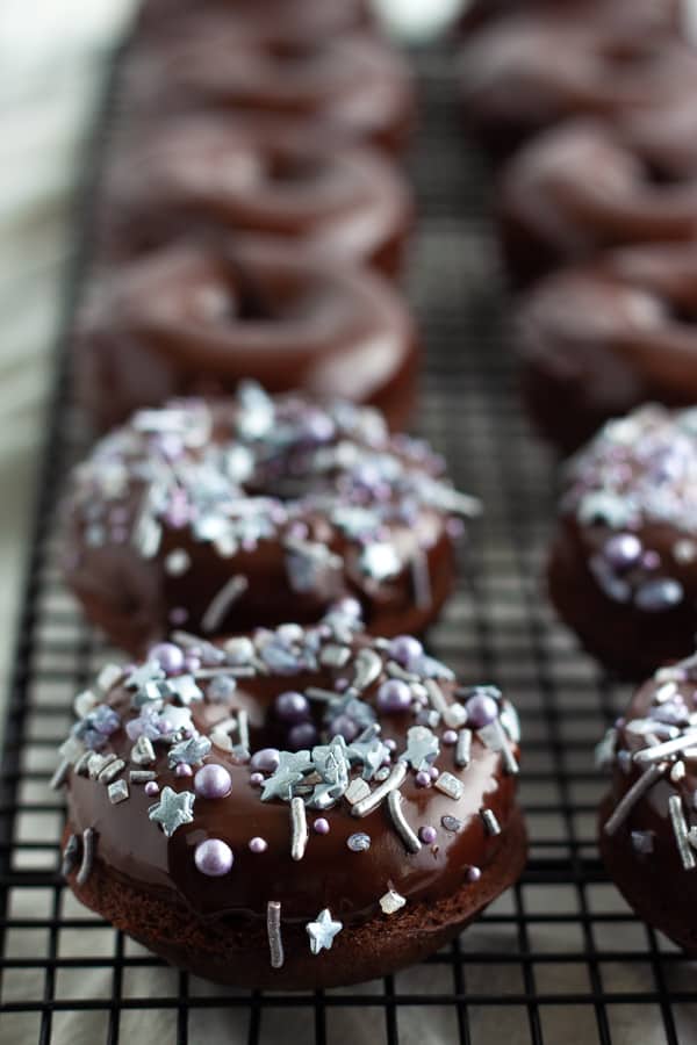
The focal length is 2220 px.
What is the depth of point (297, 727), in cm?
40.9
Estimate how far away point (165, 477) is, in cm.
46.7
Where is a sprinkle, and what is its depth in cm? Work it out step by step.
Pixel: (274, 934)
Endpoints: (272, 900), (277, 967)
Size in the image = sqrt((277 - 272)^2 + (967 - 900)^2) = 67 px
Physical size: about 1.1 cm
Distance from the camera = focal length * physical size / size in the image = 2220 * 1.1 / 67 = 36.4 cm
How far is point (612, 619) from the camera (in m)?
0.461
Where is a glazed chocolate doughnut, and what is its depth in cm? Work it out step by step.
Pixel: (290, 802)
Endpoints: (71, 806), (514, 802)
Size in the image = sqrt((514 - 71)^2 + (806 - 802)^2) = 443 px
Physical size: about 7.7 cm
Distance from the camera = focal length * physical size / size in the image = 2220 * 7.7 / 443 = 38.6 cm
